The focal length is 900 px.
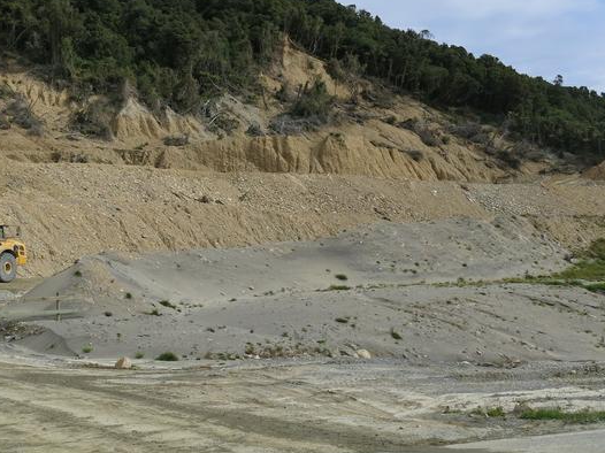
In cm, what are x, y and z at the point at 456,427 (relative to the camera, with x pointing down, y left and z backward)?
(309, -236, -1407)

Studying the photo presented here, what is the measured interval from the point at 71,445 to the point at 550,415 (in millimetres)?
7845

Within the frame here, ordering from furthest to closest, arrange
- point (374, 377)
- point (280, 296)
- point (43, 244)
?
point (43, 244)
point (280, 296)
point (374, 377)

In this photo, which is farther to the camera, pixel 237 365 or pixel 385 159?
pixel 385 159

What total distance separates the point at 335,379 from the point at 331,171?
44614mm

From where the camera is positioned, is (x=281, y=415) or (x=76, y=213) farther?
(x=76, y=213)

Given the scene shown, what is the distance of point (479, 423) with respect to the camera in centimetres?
1441

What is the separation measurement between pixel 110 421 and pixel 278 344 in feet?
33.7

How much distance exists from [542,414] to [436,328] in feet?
39.3

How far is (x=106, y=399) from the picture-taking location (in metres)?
15.5

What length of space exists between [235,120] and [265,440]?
62.1 m

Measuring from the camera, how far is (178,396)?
16.1 metres

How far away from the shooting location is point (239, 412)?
14648 mm

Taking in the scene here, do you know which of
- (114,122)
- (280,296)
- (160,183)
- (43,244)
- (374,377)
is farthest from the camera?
(114,122)

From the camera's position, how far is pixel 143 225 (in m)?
46.3

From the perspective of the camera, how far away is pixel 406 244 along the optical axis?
1773 inches

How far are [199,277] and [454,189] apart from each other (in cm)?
3138

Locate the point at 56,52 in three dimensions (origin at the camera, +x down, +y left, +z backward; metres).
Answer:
(-14.34, 20.20, -72.95)

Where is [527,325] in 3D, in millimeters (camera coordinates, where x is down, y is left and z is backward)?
(3298, -7427, -30399)

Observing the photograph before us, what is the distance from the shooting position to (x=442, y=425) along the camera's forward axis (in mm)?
14160

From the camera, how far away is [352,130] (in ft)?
252

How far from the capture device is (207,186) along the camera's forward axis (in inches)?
2099

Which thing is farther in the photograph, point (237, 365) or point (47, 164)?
point (47, 164)
